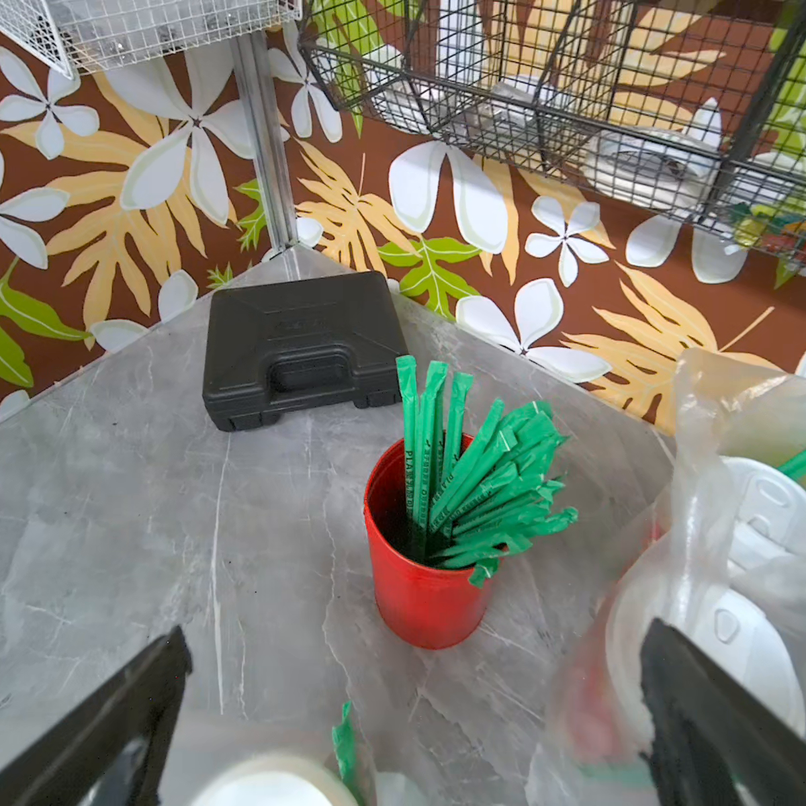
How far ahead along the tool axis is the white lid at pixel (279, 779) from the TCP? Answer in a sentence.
Moving straight along its axis, the tool tip reaches the level of the white lid at pixel (279, 779) after 1.6 inches.
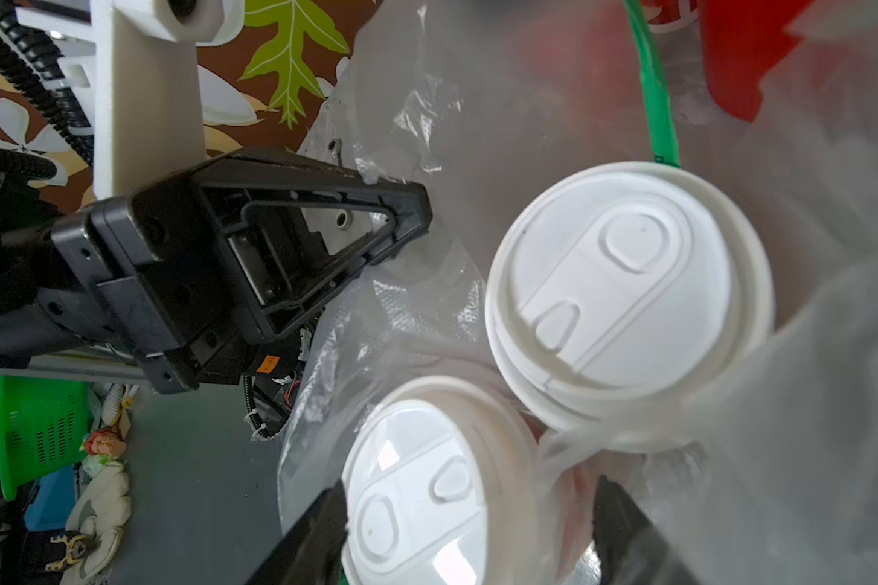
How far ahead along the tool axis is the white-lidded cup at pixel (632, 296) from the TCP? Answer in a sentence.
Moving straight along its axis, the tool tip reaches the level of the white-lidded cup at pixel (632, 296) after 1.7 inches.
